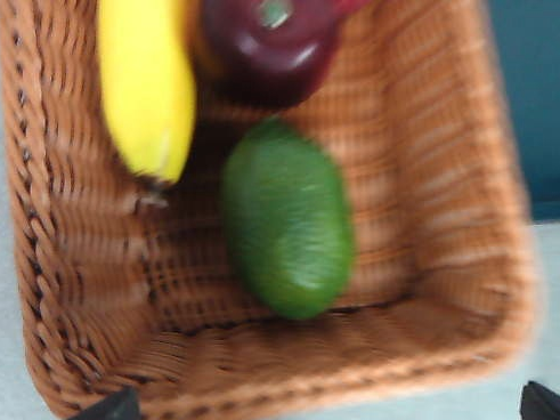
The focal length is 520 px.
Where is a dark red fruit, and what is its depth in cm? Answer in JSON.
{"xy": [270, 47], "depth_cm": 20.6}
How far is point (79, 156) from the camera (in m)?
0.21
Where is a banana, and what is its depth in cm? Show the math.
Location: (145, 83)
Opposite edges: (102, 91), (195, 91)
Apparent size = 195 - 102 = 93 px
Physical size ≈ 3.7 cm
Distance = focal length × physical size / apparent size = 520 × 3.7 / 93 = 20.7 cm
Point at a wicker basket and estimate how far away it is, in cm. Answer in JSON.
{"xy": [448, 321], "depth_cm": 22.9}
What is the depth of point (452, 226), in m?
0.24
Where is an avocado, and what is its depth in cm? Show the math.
Location: (289, 220)
Opposite edges: (273, 119), (302, 318)
Apparent size = √((302 - 273)² + (318 - 119)²) = 201 px
Physical size ≈ 8.5 cm
Distance = focal length × physical size / apparent size = 520 × 8.5 / 201 = 22.0 cm
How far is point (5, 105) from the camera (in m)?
0.19
